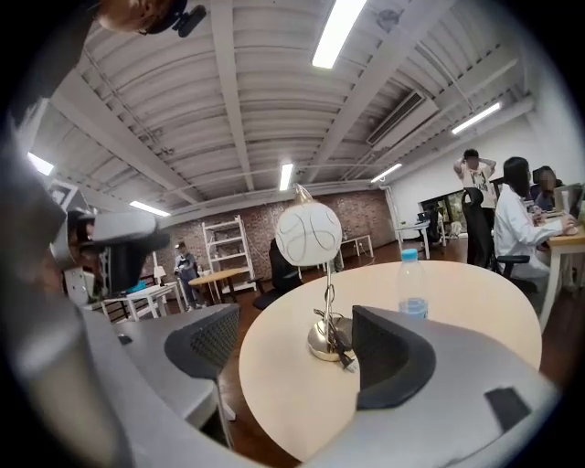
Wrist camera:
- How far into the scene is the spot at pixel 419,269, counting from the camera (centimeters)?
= 19.6
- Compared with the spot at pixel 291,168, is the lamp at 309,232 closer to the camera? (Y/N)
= Y
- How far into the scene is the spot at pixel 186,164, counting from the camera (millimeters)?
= 2109
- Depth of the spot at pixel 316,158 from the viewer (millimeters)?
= 3073
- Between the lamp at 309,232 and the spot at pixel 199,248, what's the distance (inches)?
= 175.4
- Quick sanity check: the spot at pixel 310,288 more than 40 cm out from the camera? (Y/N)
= Y
